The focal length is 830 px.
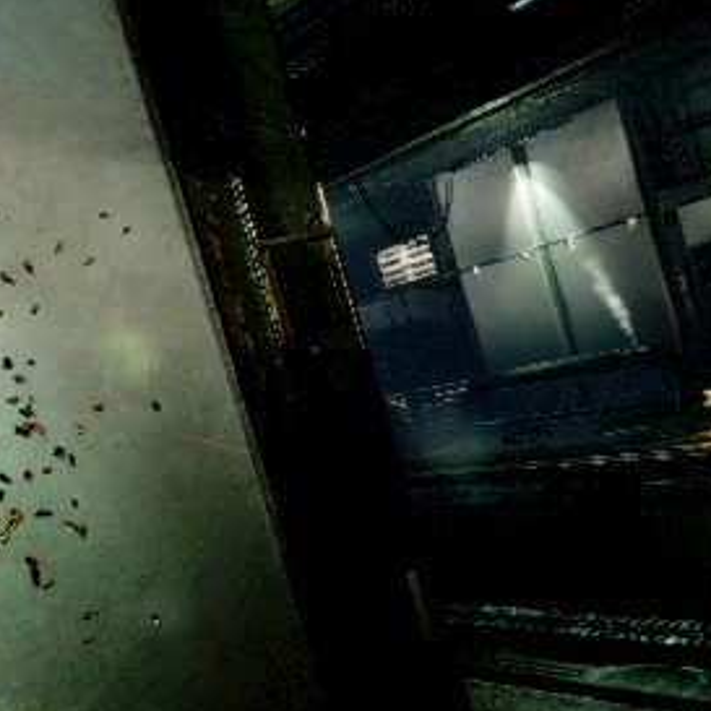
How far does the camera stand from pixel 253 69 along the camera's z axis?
90.3 inches

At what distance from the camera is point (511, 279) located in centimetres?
1420

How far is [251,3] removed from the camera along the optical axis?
2.33 meters

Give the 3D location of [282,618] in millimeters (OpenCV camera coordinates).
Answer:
(-186, 658, 2044)

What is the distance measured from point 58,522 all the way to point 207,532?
14.8 inches

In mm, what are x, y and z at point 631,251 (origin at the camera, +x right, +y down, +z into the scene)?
(3958, -1494, 12756)

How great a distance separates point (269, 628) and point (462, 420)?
13.0 meters

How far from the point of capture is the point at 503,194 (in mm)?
13937

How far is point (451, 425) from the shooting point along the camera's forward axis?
618 inches

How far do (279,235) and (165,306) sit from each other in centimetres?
43

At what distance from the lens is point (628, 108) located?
1233 centimetres

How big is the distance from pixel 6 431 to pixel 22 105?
722 mm

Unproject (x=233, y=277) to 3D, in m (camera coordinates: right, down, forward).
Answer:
(-0.32, -0.20, 2.12)

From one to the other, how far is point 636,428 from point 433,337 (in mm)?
4955

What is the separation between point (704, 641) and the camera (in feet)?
16.8

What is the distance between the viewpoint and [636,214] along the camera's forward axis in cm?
1259

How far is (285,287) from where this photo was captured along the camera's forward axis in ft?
7.34
